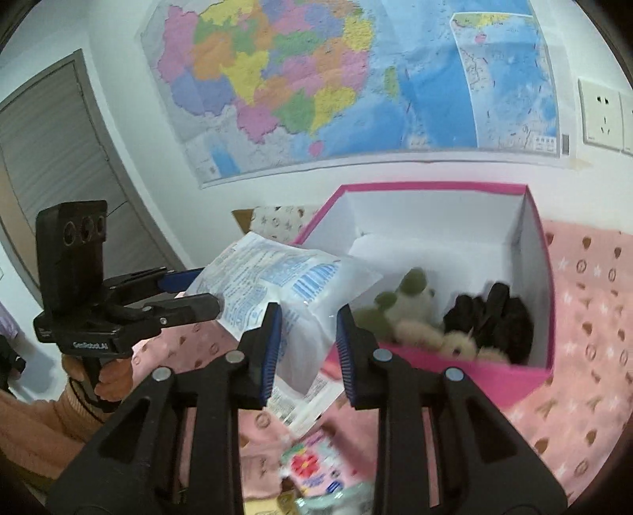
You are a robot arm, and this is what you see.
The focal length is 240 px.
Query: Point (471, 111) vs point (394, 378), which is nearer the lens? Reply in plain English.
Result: That would be point (394, 378).
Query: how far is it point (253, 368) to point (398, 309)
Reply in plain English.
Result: I'd say 198 millimeters.
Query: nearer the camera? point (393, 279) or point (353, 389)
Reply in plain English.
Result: Should be point (353, 389).
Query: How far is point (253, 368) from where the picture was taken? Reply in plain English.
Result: Maybe 75 millimeters.
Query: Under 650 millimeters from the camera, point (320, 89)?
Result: yes
